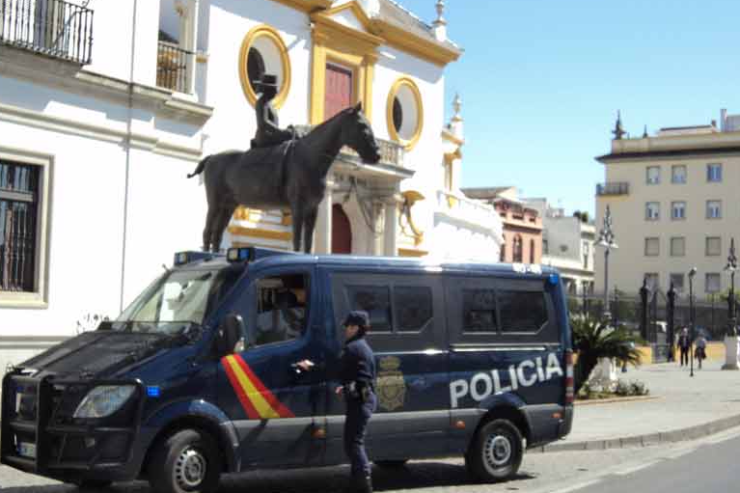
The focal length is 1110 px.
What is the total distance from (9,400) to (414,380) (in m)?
3.80

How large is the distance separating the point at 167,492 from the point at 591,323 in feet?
43.4

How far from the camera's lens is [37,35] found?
62.0ft

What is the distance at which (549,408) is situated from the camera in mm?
12040

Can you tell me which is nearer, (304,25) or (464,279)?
(464,279)

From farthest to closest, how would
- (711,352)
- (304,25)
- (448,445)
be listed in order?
1. (711,352)
2. (304,25)
3. (448,445)

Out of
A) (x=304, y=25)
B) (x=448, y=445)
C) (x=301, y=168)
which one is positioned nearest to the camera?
(x=448, y=445)

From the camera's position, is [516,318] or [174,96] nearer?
[516,318]

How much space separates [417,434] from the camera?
10977 millimetres

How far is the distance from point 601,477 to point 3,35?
11.9 metres

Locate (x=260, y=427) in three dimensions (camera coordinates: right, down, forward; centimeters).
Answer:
(-99, 162, 998)

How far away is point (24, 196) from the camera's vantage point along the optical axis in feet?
62.2

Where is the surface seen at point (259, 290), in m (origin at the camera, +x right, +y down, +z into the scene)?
(-1.02, 0.41, 10.29)

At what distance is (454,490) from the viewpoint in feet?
36.9

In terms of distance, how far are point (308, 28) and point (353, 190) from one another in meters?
4.96

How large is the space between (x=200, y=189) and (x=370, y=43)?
10290 mm

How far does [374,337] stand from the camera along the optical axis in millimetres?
10823

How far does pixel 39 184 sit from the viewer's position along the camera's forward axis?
19.2 meters

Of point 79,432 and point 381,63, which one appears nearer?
point 79,432

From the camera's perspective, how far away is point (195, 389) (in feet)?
31.6

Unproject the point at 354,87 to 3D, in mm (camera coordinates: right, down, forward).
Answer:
(-482, -4975, 34744)

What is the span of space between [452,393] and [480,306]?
1.00 metres

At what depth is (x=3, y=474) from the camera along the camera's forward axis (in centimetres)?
1182
